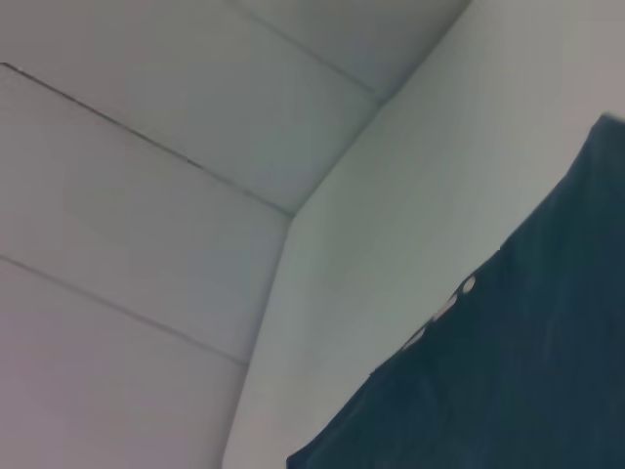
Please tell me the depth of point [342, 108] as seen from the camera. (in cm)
111.7 centimeters
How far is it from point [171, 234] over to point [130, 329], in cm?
22.1 centimeters
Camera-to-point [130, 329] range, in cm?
104.7 centimeters
